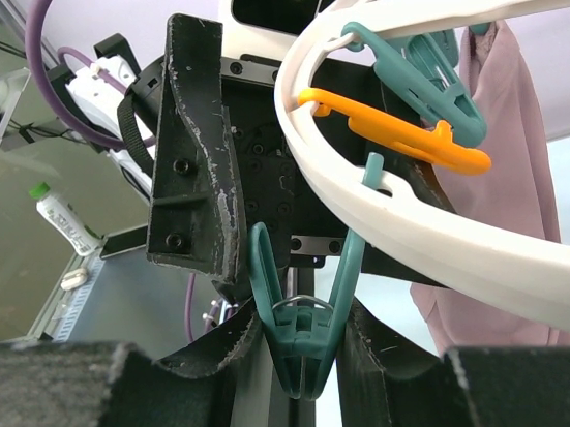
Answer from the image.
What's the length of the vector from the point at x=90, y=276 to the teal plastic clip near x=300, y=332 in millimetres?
About 950 millimetres.

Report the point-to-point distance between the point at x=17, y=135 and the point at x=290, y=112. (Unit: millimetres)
About 886 millimetres.

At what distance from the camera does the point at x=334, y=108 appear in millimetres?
About 141 millimetres.

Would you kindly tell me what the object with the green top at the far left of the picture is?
It is a white bottle with a green cap.

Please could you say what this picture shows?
It shows a close-up from a gripper grasping a teal plastic clip beside a white hanger-like frame with other clips and a pink cloth, with black robotic equipment behind.

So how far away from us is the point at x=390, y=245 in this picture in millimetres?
About 102 millimetres.

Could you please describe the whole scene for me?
Dark gripper fingers at the bottom of the view are holding a teal plastic clip, close to a curved white plastic bar that carries more teal clips, an orange one and a hanging pink cloth. Behind them is black and white robotic equipment with purple cables. On the left, a white bottle with a green cap and part of a keyboard can be seen on a surface, and the view appears tilted.

